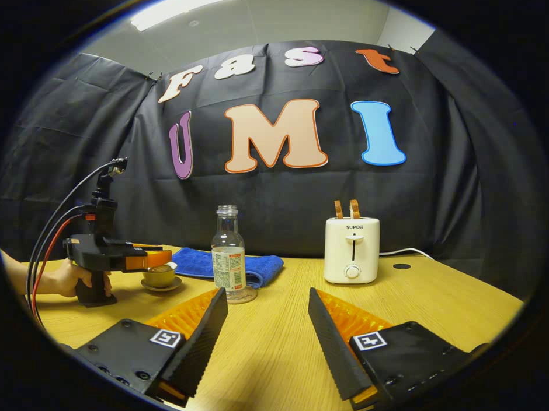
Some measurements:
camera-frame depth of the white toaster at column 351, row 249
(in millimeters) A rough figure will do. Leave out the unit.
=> 340
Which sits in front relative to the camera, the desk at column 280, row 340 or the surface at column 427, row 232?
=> desk at column 280, row 340
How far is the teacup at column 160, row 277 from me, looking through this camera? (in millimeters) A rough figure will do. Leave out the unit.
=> 284
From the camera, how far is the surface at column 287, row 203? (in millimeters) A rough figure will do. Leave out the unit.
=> 598
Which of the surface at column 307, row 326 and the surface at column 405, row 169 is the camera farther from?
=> surface at column 405, row 169
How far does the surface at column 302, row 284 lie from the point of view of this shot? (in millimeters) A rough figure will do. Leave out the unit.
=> 380
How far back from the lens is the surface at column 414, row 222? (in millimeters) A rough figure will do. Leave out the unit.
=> 473
